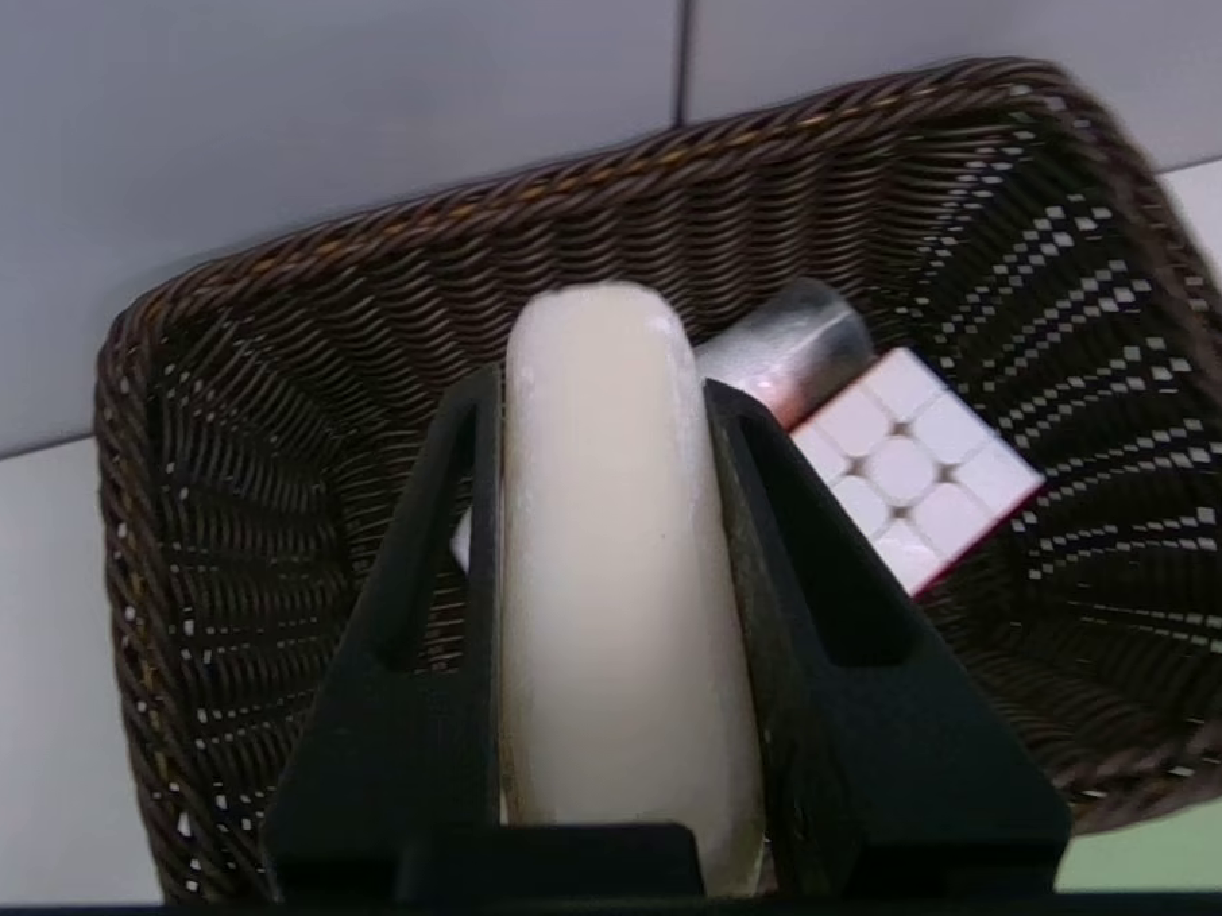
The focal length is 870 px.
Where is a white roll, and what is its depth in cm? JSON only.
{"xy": [627, 725], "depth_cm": 8.9}
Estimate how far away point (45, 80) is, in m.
0.198
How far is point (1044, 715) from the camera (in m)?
0.238
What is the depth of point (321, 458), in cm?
33.2
